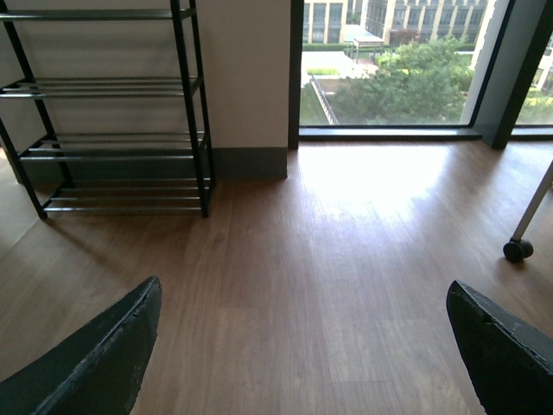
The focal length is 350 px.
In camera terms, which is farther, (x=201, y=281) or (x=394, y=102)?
(x=394, y=102)

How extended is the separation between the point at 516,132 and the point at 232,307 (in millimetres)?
1489

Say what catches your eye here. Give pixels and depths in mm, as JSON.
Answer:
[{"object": "chair caster", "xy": [517, 250], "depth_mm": 862}]

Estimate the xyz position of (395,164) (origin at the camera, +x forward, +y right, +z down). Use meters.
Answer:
(1.325, 0.457, -0.181)

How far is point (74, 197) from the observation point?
1.096 metres

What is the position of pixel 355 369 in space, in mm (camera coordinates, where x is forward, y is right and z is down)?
(622, 143, 287)

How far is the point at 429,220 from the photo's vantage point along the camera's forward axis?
1.010 meters

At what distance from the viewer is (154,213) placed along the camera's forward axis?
1030 mm

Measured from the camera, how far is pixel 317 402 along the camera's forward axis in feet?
1.882

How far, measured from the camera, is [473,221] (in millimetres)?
1009

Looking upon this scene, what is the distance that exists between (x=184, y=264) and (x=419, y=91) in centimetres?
122.9

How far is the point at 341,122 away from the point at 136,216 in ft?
3.146

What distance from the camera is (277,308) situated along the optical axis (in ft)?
2.417

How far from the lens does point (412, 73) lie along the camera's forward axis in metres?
1.427

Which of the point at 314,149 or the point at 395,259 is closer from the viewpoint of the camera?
the point at 395,259

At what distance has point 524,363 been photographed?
0.071 m

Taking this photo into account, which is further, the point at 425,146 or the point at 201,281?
the point at 425,146

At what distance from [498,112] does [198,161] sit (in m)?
1.249
